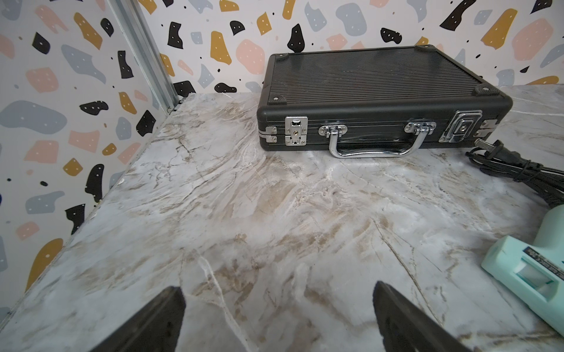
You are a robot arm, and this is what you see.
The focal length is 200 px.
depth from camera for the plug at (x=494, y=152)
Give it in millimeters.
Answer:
approximately 216 mm
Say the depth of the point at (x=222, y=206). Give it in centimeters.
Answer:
approximately 23 cm
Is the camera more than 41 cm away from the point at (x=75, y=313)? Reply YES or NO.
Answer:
NO
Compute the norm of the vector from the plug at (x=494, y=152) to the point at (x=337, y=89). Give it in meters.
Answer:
approximately 0.19 m
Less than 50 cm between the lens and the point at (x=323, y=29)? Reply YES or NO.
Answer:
YES
